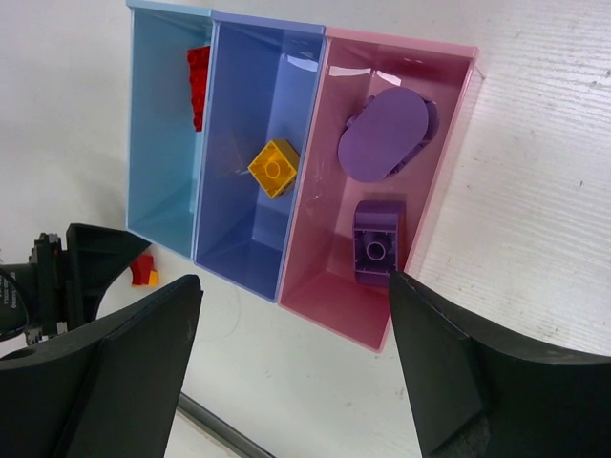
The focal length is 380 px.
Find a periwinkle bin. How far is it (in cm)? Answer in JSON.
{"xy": [265, 59], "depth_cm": 26.7}
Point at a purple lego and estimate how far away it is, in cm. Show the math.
Position in the image: (380, 250)
Edges: (379, 201), (379, 286)
Span in pixels = 286 - 201 = 85 px
Physical span ~ 5.9 cm
Depth = focal length * physical span / span in pixels = 380 * 5.9 / 85 = 26.4 cm
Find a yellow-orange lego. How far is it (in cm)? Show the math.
Position in the image: (274, 166)
Edges: (258, 181), (296, 152)
Span in pixels = sqrt((296 - 258)**2 + (181 - 152)**2) = 48 px
Physical span ~ 3.6 cm
Depth = focal length * physical span / span in pixels = 380 * 3.6 / 48 = 28.5 cm
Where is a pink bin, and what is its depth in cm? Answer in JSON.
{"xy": [366, 64], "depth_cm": 23.7}
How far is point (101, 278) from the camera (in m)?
0.337
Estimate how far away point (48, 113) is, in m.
0.439
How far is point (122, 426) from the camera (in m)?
0.086
